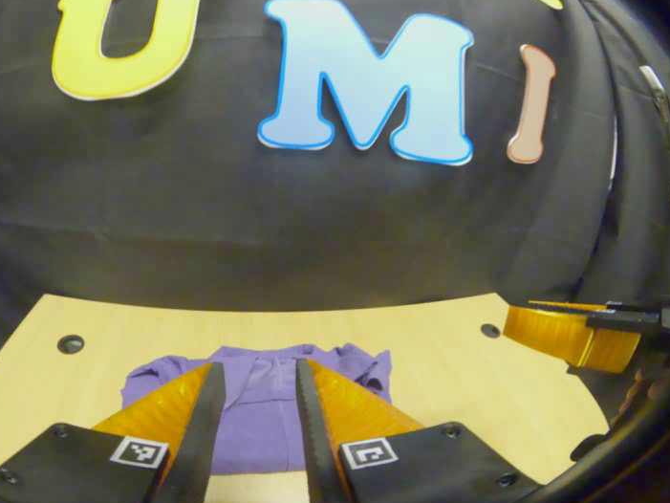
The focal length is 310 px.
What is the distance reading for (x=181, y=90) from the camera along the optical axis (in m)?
0.400

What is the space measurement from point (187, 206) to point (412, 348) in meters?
0.560

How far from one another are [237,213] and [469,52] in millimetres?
604

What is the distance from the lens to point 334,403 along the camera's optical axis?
111 mm

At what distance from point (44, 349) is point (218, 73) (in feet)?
2.246

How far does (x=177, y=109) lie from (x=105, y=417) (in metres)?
0.602

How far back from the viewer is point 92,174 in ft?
1.421

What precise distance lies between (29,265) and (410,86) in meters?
0.986

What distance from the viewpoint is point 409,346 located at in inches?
24.48

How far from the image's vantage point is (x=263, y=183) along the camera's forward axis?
51.2 centimetres

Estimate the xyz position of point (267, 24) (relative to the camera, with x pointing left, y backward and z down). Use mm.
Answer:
(87, -371, -432)

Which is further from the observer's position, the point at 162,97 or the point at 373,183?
the point at 373,183

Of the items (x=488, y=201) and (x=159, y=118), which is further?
(x=488, y=201)

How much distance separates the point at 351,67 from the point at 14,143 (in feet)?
2.447

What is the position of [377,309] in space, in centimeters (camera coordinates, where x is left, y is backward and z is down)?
(-10.6, -73.0, 15.9)

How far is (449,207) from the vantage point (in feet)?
2.000

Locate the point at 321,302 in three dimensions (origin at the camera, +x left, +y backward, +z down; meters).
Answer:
(0.027, -0.672, 0.129)

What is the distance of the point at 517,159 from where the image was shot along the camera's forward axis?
58.6 cm

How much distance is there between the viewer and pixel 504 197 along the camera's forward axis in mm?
633

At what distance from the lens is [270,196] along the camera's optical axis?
20.66 inches

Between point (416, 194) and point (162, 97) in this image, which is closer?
point (162, 97)
